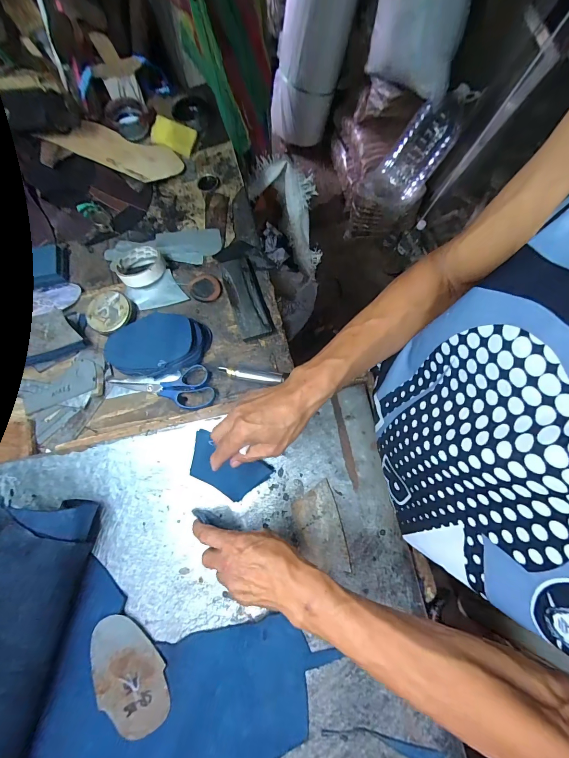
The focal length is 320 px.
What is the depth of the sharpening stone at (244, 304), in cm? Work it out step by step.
Endpoints: (232, 260), (260, 338)
Physical size ≈ 14.4 cm
Size in pixels = sqrt((260 - 232)^2 + (338 - 260)^2) = 83 px
Depth = focal length * physical size / size in pixels = 320 * 14.4 / 83 = 55.5 cm
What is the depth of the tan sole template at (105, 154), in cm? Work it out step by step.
Endpoints: (54, 134), (175, 176)
Physical size ≈ 25.4 cm
Size in pixels = sqrt((175 - 54)^2 + (176 - 134)^2) = 128 px
Depth = focal length * physical size / size in pixels = 320 * 25.4 / 128 = 63.5 cm
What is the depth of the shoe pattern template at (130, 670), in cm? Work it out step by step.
Endpoints: (120, 614), (138, 740)
Physical size ≈ 16.2 cm
Size in pixels = sqrt((138 - 120)^2 + (740 - 614)^2) = 127 px
Depth = focal length * physical size / size in pixels = 320 * 16.2 / 127 = 40.8 cm
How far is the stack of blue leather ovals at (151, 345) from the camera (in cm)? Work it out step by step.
Endpoints: (107, 363), (210, 330)
Physical size ≈ 17.6 cm
Size in pixels = sqrt((210 - 107)^2 + (363 - 330)^2) = 108 px
Depth = focal length * physical size / size in pixels = 320 * 17.6 / 108 = 52.1 cm
